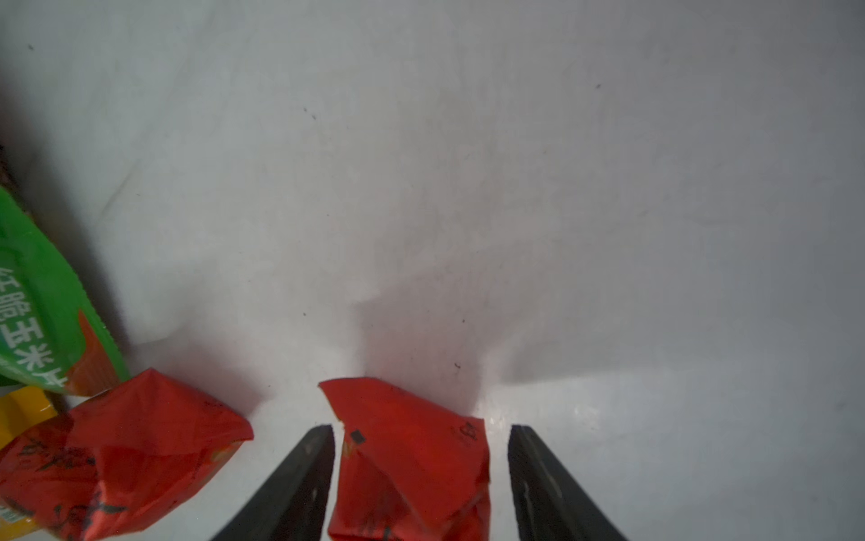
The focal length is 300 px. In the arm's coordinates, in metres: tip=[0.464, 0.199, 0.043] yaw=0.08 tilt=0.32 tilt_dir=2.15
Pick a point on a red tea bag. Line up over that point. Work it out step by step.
Red tea bag: pixel (412, 463)
Spot straight below the gripper: (426, 443)
Gap right in the picture ≈ 0.000 m
Gap up in the picture ≈ 0.008 m (measured in the arm's xy plane; from this camera angle, the point appears below the landing spot)
Picture right, in the arm's axes = (cos(yaw), sin(yaw)) = (cos(0.08), sin(0.08)) = (0.997, 0.080)
Picture up, in the arm's axes = (-sin(yaw), cos(yaw)) = (-0.080, 0.997)
Move = gap right × picture right + gap up × picture up = 0.000 × (0.997, 0.080) + 0.008 × (-0.080, 0.997) = (-0.001, 0.008) m
Goal = tip + move = (0.464, 0.199) + (-0.001, 0.008) = (0.463, 0.207) m
Length of the move = √((-0.001)² + 0.008²) = 0.008 m
Lined up to begin with (within 0.02 m)? 0.008 < 0.02, so yes
